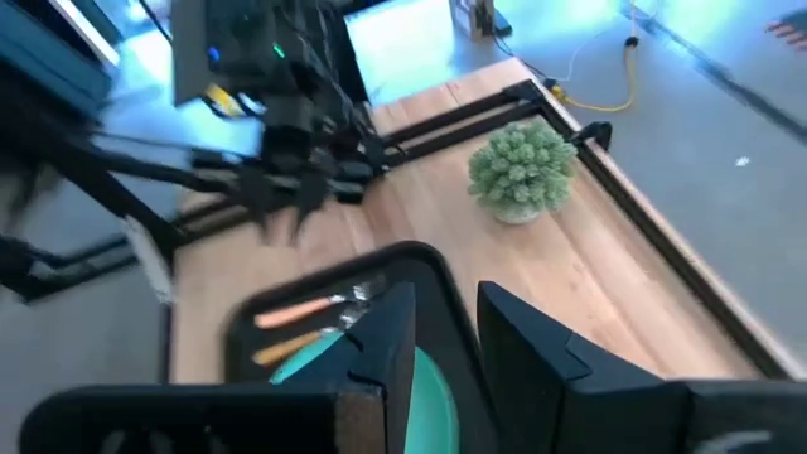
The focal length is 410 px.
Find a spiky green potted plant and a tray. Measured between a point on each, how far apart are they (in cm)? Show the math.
Spiky green potted plant: pixel (520, 169), depth ≈ 54.6 cm
Tray: pixel (407, 260), depth ≈ 63.9 cm
Offset across the image ≈ 19.7 cm
Depth offset = 63.9 - 54.6 = 9.3 cm
Distance = √(offset across the image² + depth offset²) = √(19.7² + 9.3²) = 21.8 cm
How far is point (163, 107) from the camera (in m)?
2.605
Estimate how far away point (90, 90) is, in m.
2.740
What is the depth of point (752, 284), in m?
1.348
